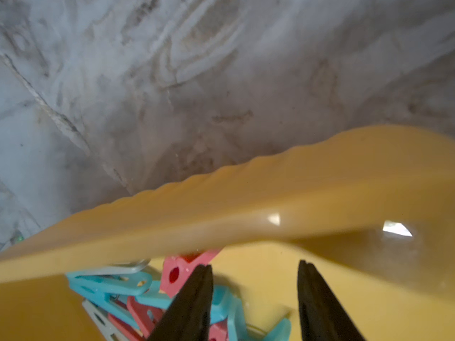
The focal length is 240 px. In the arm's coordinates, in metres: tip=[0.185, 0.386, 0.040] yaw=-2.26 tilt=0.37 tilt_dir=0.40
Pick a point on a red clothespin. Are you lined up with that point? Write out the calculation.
Red clothespin: at (178, 266)
Spot straight below the gripper: (269, 246)
Gap right in the picture ≈ -0.042 m
Gap up in the picture ≈ -0.012 m
Picture right, in the arm's axes = (cos(yaw), sin(yaw)) = (cos(-2.26), sin(-2.26)) = (-0.636, -0.772)
Picture up, in the arm's axes = (-sin(yaw), cos(yaw)) = (0.772, -0.636)
Move = gap right × picture right + gap up × picture up = -0.042 × (-0.636, -0.772) + (-0.012) × (0.772, -0.636) = (0.017, 0.040) m
Goal = tip + move = (0.185, 0.386) + (0.017, 0.040) = (0.202, 0.426) m
Length of the move = √(0.017² + 0.040²) = 0.043 m
Lined up (within 0.02 m)? 0.043 ≥ 0.02, so no
